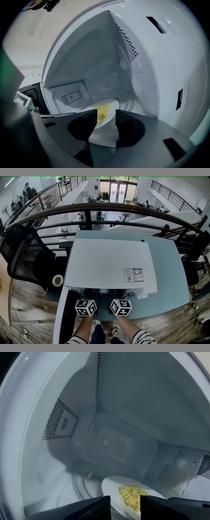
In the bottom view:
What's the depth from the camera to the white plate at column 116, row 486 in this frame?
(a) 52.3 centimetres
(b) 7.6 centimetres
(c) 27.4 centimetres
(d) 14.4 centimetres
d
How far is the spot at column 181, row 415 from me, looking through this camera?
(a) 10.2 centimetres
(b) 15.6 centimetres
a
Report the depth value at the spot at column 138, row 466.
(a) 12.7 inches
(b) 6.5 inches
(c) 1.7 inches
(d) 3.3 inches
a
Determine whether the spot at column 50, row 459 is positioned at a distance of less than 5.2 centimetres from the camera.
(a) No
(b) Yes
a
